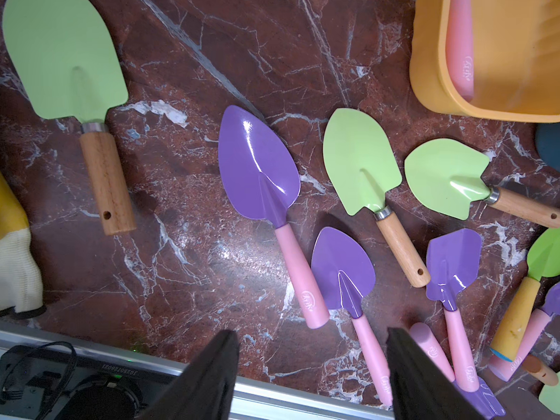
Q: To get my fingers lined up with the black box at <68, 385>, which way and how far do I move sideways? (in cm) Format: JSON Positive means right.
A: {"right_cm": -24.3}
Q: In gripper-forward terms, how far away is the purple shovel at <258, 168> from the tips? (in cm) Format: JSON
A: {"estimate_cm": 15.7}
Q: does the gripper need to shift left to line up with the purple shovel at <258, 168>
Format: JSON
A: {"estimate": true}
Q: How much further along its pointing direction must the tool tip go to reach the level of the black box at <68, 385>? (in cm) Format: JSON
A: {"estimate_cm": 7.4}
